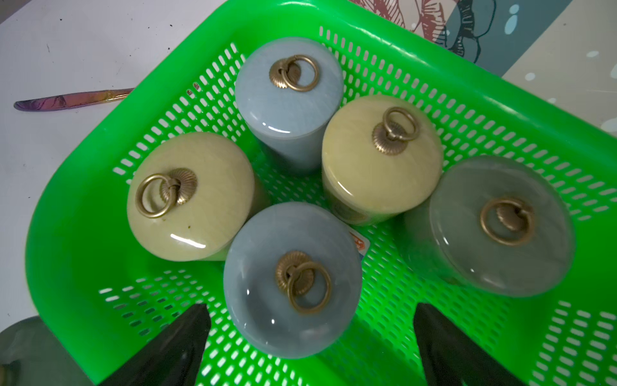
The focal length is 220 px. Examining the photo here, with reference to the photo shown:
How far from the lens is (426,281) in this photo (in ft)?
0.661

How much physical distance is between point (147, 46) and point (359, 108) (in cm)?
31.7

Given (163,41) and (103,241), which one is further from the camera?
(163,41)

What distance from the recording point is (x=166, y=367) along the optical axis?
7.3 cm

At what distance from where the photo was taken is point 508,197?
0.121 meters

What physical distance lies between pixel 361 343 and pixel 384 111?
17.9 centimetres

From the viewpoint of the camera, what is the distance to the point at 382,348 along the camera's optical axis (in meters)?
0.188

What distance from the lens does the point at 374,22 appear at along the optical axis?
162 millimetres

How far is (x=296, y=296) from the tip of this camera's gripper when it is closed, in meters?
0.019

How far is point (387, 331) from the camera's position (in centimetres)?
19.2

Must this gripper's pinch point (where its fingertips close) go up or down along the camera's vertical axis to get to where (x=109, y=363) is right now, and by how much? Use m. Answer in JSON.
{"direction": "down", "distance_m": 0.030}

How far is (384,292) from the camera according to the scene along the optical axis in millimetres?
200

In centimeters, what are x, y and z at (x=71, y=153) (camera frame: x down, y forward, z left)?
(-2.2, 13.9, 15.3)

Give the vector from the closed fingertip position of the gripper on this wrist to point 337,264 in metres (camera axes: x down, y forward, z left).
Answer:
(-0.013, 0.025, -0.015)

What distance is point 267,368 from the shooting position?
0.500 feet

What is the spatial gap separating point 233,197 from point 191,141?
4.7 centimetres

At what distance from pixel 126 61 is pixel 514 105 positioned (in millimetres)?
415

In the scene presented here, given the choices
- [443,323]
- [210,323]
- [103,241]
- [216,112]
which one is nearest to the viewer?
[443,323]

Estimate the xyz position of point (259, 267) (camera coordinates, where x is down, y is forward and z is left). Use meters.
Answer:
(0.039, 0.120, 0.027)

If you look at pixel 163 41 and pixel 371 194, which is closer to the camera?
pixel 371 194

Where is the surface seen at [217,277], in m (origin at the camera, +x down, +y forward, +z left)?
(0.075, 0.202, 0.086)

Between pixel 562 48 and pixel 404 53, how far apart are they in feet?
0.660

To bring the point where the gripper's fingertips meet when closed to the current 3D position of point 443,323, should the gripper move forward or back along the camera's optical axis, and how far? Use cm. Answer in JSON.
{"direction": "back", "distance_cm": 2.1}

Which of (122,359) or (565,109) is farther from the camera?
(565,109)

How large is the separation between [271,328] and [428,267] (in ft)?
0.390

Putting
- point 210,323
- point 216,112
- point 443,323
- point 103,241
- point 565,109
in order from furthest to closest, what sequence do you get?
point 565,109
point 216,112
point 103,241
point 210,323
point 443,323

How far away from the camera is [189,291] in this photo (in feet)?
0.573
